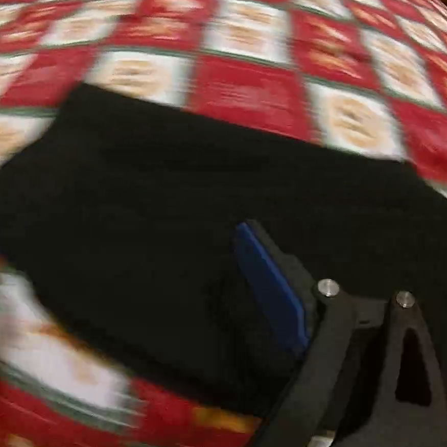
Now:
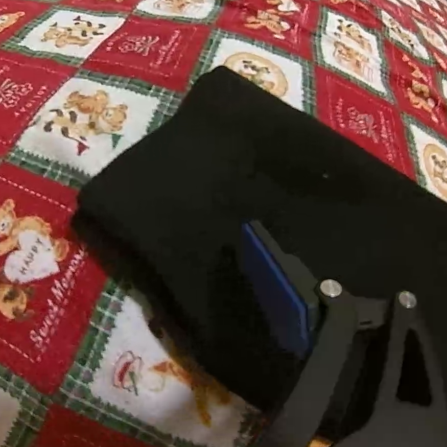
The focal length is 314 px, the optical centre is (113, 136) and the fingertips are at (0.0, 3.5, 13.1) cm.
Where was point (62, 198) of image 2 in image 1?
out of view
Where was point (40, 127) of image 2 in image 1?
out of view
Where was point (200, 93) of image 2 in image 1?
[68, 108]
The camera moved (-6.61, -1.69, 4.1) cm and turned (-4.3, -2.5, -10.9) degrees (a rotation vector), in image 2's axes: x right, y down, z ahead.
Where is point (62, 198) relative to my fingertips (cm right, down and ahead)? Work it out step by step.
Same point in image 1: out of view, so can't triangulate
Estimated depth: about 16.0 cm
Right of the camera = (x - centre x) * depth / focal length = (62 - 113) * 16.0 / 314 = -2.6 cm
Down from the camera = (y - centre y) * depth / focal length = (198 - 136) * 16.0 / 314 = 3.2 cm
Offset = (right, down, depth) - fingertips = (-2.6, 3.2, 16.0) - (0.0, 3.5, 13.1) = (-2.6, -0.3, 2.9) cm
If I closed now, would that point be between the fingertips? no
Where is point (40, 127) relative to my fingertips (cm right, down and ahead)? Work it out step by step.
Same point in image 1: out of view, so can't triangulate
Estimated depth: about 19.4 cm
Right of the camera = (x - centre x) * depth / focal length = (40 - 113) * 19.4 / 314 = -4.5 cm
Down from the camera = (y - centre y) * depth / focal length = (127 - 136) * 19.4 / 314 = -0.6 cm
Offset = (right, down, depth) - fingertips = (-4.5, -0.6, 19.4) - (0.0, 3.5, 13.1) = (-4.5, -4.1, 6.3) cm
If I closed now, would that point be between the fingertips? no
